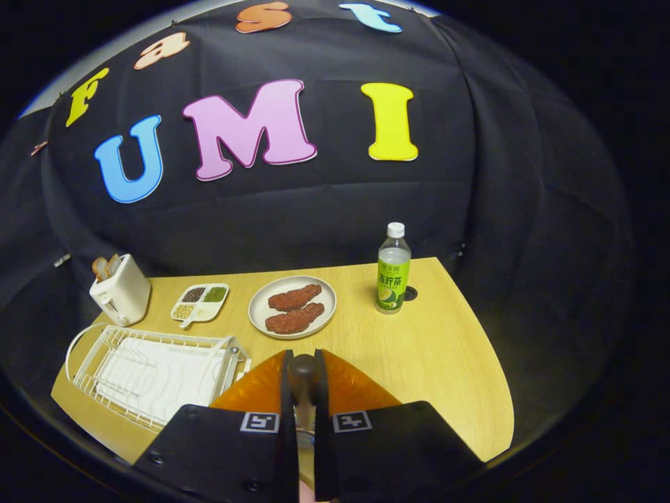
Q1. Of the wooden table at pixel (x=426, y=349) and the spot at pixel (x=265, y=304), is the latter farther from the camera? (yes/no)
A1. Yes.

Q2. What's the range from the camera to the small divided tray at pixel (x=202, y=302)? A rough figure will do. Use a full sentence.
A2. The estimated depth of the small divided tray at pixel (x=202, y=302) from the camera is 50 cm.

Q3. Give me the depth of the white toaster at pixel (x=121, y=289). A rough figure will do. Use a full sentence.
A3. The depth at the white toaster at pixel (x=121, y=289) is 39 cm.

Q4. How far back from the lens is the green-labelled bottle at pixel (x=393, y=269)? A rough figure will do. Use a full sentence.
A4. From the lens, the green-labelled bottle at pixel (x=393, y=269) is about 39 cm away.

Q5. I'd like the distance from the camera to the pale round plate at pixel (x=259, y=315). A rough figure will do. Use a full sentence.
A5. The camera's distance to the pale round plate at pixel (x=259, y=315) comes out to 46 cm.

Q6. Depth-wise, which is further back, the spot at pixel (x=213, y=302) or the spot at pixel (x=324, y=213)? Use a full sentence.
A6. Of the spot at pixel (x=213, y=302) and the spot at pixel (x=324, y=213), the one with the larger depth is the spot at pixel (x=324, y=213).

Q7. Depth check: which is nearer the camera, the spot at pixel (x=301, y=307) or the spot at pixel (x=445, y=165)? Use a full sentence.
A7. Depth-wise, of the spot at pixel (x=301, y=307) and the spot at pixel (x=445, y=165), the nearer is the spot at pixel (x=301, y=307).

